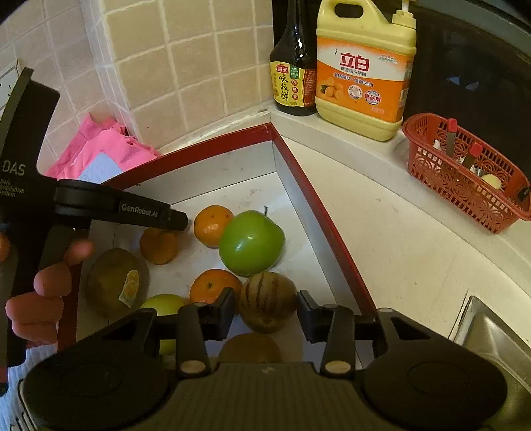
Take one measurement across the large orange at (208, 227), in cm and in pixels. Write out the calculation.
Physical size: about 3.8 cm
Edges: (201, 241), (220, 205)
Size in the image = sqrt((220 - 201)^2 + (241 - 205)^2) = 41 px
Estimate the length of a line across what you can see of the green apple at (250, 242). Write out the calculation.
Physical size: about 4.9 cm
Edges: (223, 263), (276, 224)
Size in the image = sqrt((276 - 223)^2 + (263 - 224)^2) = 66 px
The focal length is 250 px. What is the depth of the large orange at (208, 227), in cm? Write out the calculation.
Distance = focal length * physical size / size in the image = 250 * 3.8 / 41 = 23.2 cm
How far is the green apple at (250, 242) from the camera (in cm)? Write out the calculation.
Distance = focal length * physical size / size in the image = 250 * 4.9 / 66 = 18.6 cm
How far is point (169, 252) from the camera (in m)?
0.224
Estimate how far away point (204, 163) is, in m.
0.251
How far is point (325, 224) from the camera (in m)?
0.163
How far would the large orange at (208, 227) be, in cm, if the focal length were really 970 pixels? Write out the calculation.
Distance = focal length * physical size / size in the image = 970 * 3.8 / 41 = 89.9 cm
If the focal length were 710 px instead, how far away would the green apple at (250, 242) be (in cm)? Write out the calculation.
Distance = focal length * physical size / size in the image = 710 * 4.9 / 66 = 52.7 cm
